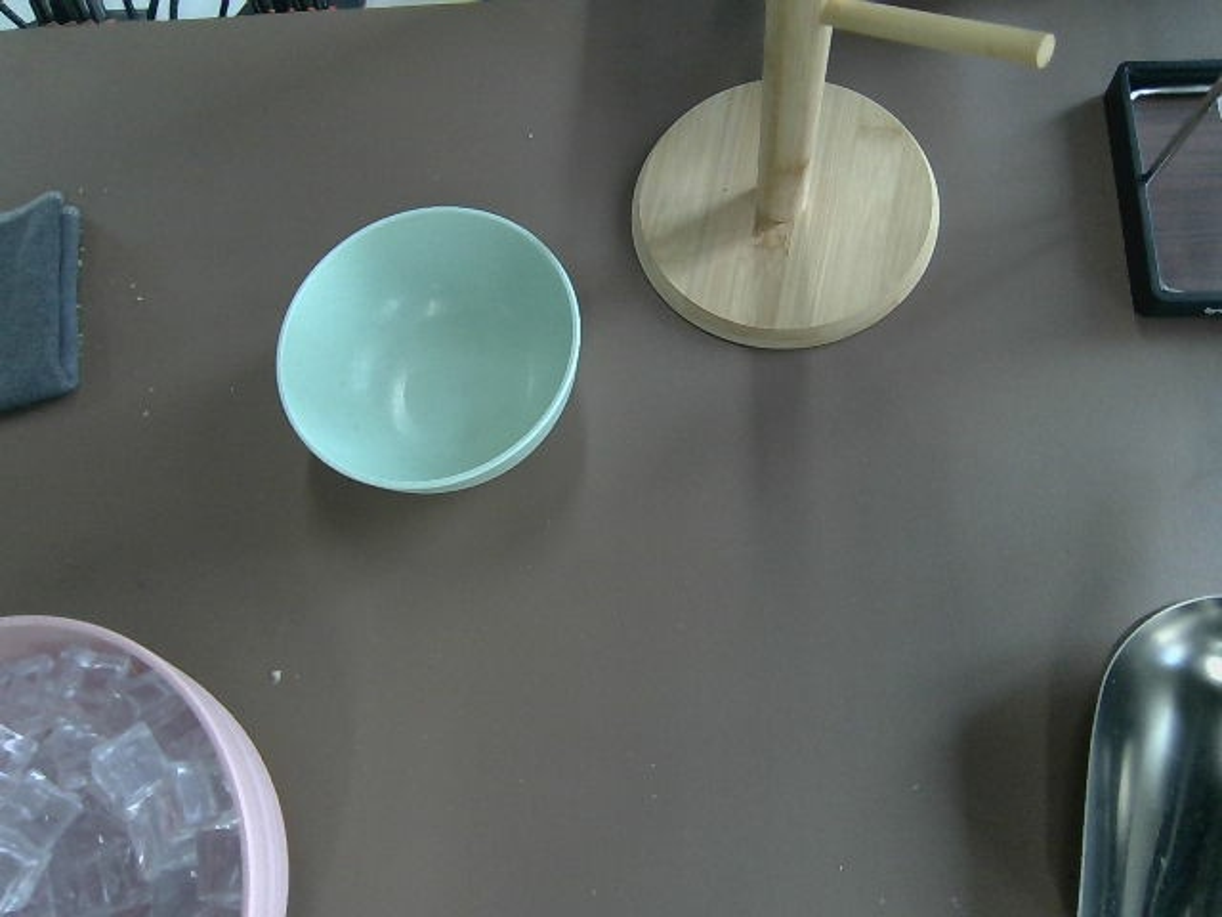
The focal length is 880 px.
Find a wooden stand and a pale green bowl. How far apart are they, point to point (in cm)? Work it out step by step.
Wooden stand: at (787, 199), depth ~ 41.5 cm
Pale green bowl: at (430, 339), depth ~ 43.0 cm
Difference in the image plane ~ 18.2 cm
Depth difference = 43.0 - 41.5 = 1.5 cm
Distance = sqrt(difference in the image plane**2 + depth difference**2) = sqrt(18.2**2 + 1.5**2) = 18.3 cm
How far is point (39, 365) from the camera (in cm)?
44.9
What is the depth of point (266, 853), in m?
0.299
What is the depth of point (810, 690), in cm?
37.1
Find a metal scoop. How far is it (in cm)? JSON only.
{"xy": [1152, 835], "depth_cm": 32.4}
